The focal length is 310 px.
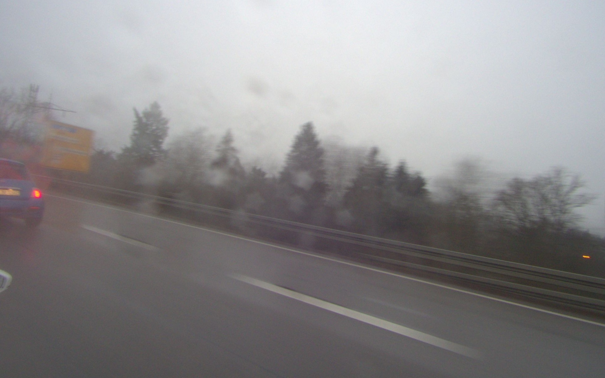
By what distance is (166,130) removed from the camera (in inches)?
2599

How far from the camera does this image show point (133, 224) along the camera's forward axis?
10.0m

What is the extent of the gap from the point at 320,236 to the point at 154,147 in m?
65.5

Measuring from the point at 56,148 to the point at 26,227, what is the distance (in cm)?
2077

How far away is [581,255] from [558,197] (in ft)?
226

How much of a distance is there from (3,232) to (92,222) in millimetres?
21513

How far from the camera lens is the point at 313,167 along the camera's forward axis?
22544mm

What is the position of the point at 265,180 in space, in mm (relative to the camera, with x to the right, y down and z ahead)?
(-3920, -1716, 31853)

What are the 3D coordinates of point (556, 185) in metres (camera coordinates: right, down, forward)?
(54.84, -2.50, 67.59)

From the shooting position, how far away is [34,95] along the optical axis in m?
21.5

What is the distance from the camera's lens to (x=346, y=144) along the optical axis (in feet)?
84.6

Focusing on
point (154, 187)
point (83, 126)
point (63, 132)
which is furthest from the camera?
point (83, 126)

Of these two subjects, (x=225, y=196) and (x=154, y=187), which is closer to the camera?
(x=154, y=187)

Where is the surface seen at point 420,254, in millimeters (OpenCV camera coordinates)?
(2997, 1423, 7977)

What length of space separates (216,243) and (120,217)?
2098cm

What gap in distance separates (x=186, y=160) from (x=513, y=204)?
20875 mm

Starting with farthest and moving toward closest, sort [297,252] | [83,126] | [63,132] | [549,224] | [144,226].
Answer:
1. [83,126]
2. [63,132]
3. [549,224]
4. [144,226]
5. [297,252]

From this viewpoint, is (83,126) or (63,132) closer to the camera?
(63,132)

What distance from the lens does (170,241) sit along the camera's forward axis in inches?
312

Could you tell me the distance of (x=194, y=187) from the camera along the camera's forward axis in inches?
726

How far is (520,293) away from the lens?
22.6ft

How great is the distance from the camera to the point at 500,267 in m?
7.10

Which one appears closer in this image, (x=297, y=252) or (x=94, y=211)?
(x=297, y=252)
